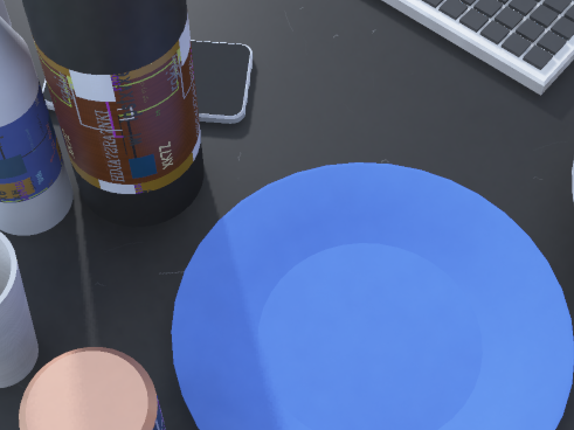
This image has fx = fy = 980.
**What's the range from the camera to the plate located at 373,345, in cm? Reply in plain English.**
Seen from the camera, the plate located at 373,345 lies at a depth of 61.4 centimetres.

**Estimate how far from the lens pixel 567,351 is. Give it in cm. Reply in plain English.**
The distance from the camera to pixel 567,351 is 59.3 centimetres.

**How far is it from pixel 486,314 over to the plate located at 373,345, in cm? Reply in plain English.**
Taking depth into account, pixel 486,314 and the plate located at 373,345 are 7.6 centimetres apart.

